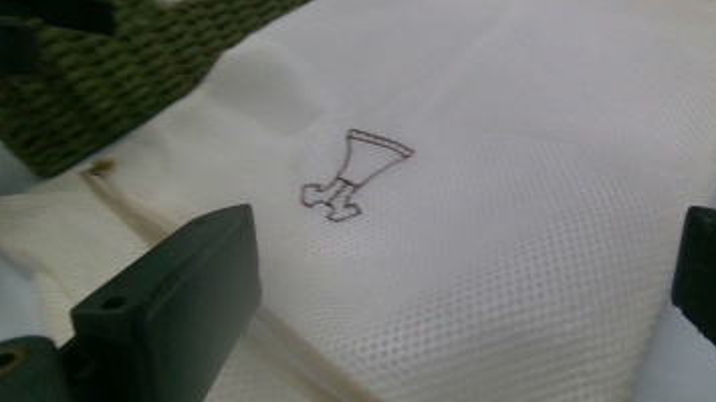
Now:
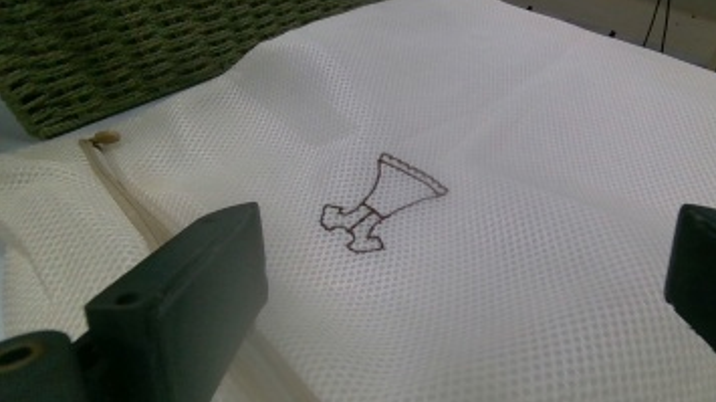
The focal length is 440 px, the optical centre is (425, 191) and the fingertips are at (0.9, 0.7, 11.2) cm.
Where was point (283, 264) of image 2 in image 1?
[272, 244]
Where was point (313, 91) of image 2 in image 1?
[280, 87]
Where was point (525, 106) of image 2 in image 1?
[480, 60]
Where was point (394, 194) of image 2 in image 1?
[365, 164]
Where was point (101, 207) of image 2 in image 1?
[107, 223]
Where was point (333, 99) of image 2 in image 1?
[300, 90]
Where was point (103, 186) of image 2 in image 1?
[106, 206]
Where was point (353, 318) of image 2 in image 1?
[338, 275]
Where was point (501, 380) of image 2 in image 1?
[478, 299]
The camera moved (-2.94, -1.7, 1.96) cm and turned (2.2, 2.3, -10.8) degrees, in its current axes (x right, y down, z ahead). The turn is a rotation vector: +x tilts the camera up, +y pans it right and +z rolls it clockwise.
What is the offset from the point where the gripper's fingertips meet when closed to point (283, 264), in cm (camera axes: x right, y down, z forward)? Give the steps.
Same point in image 1: (272, 244)
Lens distortion: small
Without the rotation = (272, 244) rotated by (-2.2, -2.3, 10.8) degrees = (242, 230)
Shift in x = 242 - 283 = -41 px
Pixels from centre = 242 - 425 = -183 px
Depth = (focal length * move right - pixels from centre * move ahead) / shift = (440 * (-2.94) - (-183) * 1.96) / (-41) = (-1293.6 - (-358.68)) / (-41) = -934.92 / (-41) = 22.8 cm
Right of the camera = (x - centre x) * depth / focal length = (283 - 425) * 22.8 / 440 = -7.4 cm
Down from the camera = (y - centre y) * depth / focal length = (264 - 191) * 22.8 / 440 = 3.8 cm
From the fingertips = (right, down, depth) - fingertips = (-7.4, 3.8, 22.8) - (0.9, 0.7, 11.2) = (-8.3, 3.1, 11.6) cm
Between the fingers? no
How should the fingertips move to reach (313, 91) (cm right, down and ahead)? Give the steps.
Same point in image 1: (280, 87)
Lens distortion: small
Without the rotation = (280, 87) rotated by (-2.2, -2.3, 10.8) degrees = (282, 76)
Shift in x = 282 - 313 = -31 px
Pixels from centre = 282 - 425 = -143 px
Depth = (focal length * move right - pixels from centre * move ahead) / shift = (440 * (-2.94) - (-143) * 1.96) / (-31) = (-1293.6 - (-280.28)) / (-31) = -1013.32 / (-31) = 32.7 cm
Right of the camera = (x - centre x) * depth / focal length = (313 - 425) * 32.7 / 440 = -8.3 cm
Down from the camera = (y - centre y) * depth / focal length = (91 - 191) * 32.7 / 440 = -7.4 cm
From the fingertips = (right, down, depth) - fingertips = (-8.3, -7.4, 32.7) - (0.9, 0.7, 11.2) = (-9.2, -8.1, 21.5) cm
Between the fingers? no
